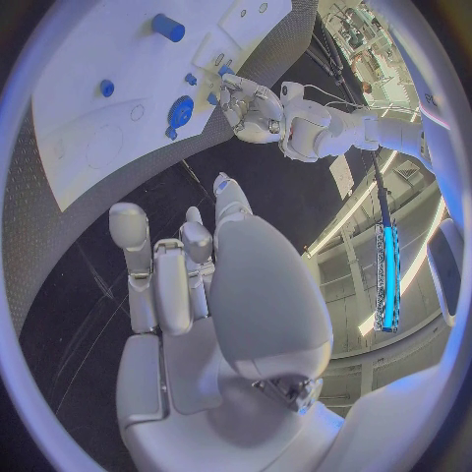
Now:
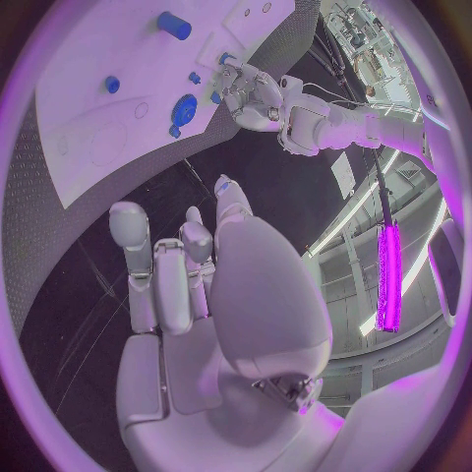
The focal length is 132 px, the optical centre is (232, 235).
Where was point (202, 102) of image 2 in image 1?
[198, 104]
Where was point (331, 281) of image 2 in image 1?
[330, 281]
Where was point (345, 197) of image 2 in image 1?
[343, 197]
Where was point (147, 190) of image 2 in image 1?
[144, 191]
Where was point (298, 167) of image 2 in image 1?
[296, 167]
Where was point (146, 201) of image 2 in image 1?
[144, 202]
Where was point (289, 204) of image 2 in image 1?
[288, 204]
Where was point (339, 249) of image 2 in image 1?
[338, 249]
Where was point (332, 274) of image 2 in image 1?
[331, 274]
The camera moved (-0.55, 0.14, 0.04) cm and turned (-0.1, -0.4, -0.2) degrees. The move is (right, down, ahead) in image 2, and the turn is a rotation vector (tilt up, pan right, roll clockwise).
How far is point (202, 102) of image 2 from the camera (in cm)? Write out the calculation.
In image 1: (198, 104)
Lens distortion: too large to triangulate
Depth by eye ≈ 24.8 cm
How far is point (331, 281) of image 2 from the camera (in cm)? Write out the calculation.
In image 1: (330, 281)
Lens distortion: too large to triangulate
Depth by eye ≈ 225.0 cm
